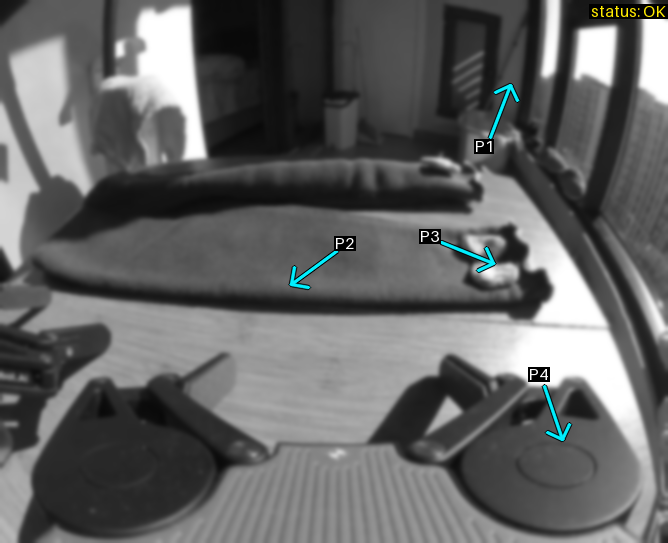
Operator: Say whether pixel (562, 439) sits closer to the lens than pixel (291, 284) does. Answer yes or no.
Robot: Yes
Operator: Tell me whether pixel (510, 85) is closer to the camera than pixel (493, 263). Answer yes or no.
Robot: No
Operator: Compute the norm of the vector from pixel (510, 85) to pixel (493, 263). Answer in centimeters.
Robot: 250.8
